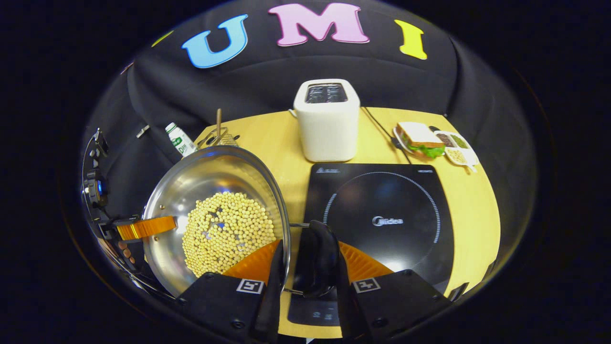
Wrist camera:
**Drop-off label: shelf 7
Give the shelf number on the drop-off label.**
Shelf 7

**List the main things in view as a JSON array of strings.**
["metal pot", "small round yellowish pieces", "white toaster", "black cooktop", "sandwich", "bottle", "wooden table", "colourful letters", "black cloth", "gripper"]

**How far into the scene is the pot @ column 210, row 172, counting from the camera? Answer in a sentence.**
It's 21.6 cm away.

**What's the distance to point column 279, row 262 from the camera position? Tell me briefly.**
Depth: 9.9 cm.

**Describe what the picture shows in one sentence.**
A gripper with orange fingers is at a metal pot of small yellowish pieces beside a black cooktop on a table, with a white toaster and a sandwich behind and colourful letters on a black cloth backdrop.

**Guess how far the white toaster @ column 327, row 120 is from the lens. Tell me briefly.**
Approximately 26.5 cm.

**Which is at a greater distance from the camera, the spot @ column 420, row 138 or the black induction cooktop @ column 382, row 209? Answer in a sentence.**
The spot @ column 420, row 138 is further away.

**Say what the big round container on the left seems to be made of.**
Shiny metal, likely stainless steel

